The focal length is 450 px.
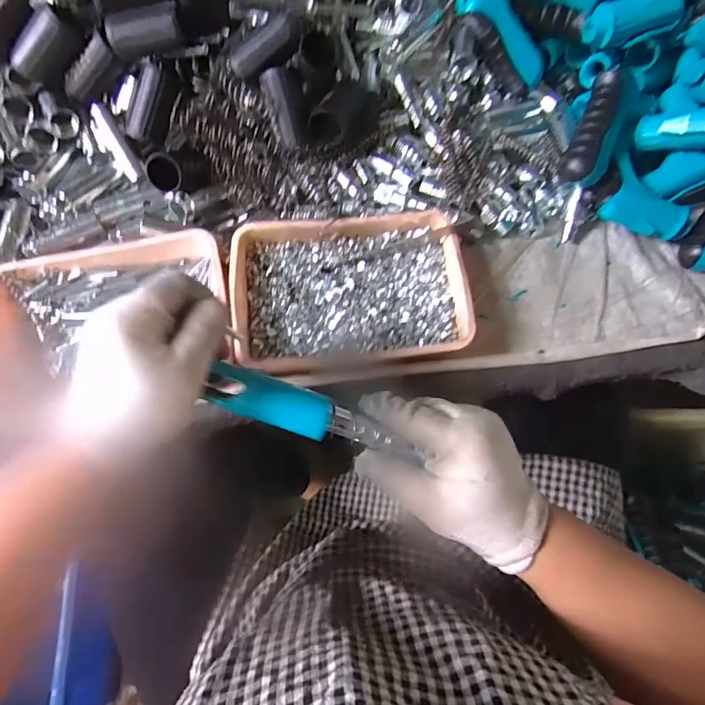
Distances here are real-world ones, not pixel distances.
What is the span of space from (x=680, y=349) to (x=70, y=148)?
609 mm

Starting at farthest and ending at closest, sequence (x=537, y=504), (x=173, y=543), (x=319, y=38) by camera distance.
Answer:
(x=173, y=543)
(x=319, y=38)
(x=537, y=504)

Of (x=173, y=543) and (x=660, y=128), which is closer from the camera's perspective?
(x=660, y=128)

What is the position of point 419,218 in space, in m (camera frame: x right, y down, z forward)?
(0.062, -0.124, 0.414)

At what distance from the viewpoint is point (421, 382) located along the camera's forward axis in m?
0.44

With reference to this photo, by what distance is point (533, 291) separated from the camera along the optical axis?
432 mm

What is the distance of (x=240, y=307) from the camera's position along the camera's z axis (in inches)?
15.04

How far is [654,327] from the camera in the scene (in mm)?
419

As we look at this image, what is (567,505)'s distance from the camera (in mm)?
477

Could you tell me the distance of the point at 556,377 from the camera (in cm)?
41.2

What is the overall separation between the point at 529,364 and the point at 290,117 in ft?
1.00

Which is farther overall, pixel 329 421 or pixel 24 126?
pixel 24 126

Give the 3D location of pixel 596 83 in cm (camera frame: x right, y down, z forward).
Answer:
(23.2, -25.5, 42.3)

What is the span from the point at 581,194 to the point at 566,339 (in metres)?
0.15

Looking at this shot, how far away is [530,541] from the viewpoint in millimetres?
277

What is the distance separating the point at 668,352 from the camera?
41.6 cm

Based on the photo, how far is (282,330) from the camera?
1.301 ft

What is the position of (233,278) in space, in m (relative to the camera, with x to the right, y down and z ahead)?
(-0.103, -0.064, 0.386)

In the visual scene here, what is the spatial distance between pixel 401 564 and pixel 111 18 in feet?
1.83

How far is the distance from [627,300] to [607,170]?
125 millimetres

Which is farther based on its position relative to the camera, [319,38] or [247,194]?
[247,194]

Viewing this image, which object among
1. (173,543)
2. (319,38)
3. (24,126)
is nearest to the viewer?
(319,38)

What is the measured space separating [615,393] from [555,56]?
0.38 metres
